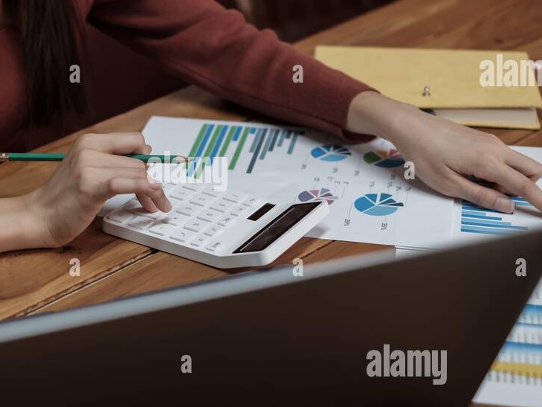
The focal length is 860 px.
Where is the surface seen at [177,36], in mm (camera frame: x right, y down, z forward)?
(-143, -254, 1307)

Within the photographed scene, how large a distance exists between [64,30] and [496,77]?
2.09 feet

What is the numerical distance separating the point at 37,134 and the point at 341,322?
94 centimetres

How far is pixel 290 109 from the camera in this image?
1204 mm

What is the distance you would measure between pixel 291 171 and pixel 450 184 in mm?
198

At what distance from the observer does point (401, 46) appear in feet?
4.69

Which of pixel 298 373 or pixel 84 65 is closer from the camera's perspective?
pixel 298 373

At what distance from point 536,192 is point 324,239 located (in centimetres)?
24

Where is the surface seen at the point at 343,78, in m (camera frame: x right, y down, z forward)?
(0.10, -0.17, 1.20)

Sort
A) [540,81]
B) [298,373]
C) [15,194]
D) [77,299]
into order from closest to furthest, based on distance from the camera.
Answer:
[298,373]
[77,299]
[15,194]
[540,81]

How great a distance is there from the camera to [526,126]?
3.94 ft

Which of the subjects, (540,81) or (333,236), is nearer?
(333,236)

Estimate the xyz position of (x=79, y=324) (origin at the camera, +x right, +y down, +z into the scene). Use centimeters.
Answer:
(-11, 7, 49)

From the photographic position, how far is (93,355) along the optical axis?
1.66 ft

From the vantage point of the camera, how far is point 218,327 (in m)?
0.53

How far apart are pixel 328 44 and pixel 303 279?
97 centimetres

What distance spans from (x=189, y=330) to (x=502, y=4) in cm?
119

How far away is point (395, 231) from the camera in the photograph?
0.98m

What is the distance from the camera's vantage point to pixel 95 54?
219cm

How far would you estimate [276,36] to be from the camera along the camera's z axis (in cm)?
129

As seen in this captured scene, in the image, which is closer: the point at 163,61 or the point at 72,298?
the point at 72,298

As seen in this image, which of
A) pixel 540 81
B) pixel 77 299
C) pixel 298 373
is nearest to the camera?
pixel 298 373

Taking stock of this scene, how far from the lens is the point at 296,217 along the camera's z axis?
95 cm
